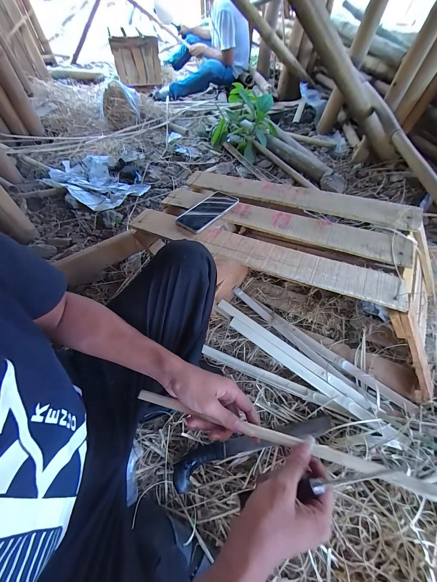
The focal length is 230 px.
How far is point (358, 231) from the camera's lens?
50.6cm

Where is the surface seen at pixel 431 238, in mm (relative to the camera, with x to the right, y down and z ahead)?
(840, -207, 892)

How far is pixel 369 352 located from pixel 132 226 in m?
0.714

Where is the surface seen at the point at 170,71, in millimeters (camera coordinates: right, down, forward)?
(-388, -1782, 1833)

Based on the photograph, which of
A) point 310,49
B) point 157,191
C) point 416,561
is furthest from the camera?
point 310,49

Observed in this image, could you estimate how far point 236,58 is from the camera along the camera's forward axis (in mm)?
1661

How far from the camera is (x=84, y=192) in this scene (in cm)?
107.6

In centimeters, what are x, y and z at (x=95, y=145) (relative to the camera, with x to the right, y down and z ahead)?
(-70.9, -84.3, 131.1)

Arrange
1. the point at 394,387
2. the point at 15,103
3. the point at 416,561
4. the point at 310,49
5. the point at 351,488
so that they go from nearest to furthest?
the point at 416,561, the point at 351,488, the point at 394,387, the point at 15,103, the point at 310,49

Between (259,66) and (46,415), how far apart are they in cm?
267.2

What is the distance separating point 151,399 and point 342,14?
287.5cm

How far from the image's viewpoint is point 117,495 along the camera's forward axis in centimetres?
34.4

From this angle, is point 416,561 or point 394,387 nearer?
point 416,561

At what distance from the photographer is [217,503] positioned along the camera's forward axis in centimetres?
48.8

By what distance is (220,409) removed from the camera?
0.990ft

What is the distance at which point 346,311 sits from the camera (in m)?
0.678

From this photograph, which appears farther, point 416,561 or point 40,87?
point 40,87

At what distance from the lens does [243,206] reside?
0.586 metres

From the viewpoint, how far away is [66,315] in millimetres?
343

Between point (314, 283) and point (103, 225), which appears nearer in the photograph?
point (314, 283)

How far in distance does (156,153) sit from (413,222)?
4.474 ft

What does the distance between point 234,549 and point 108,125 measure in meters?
1.922

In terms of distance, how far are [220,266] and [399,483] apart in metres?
0.573
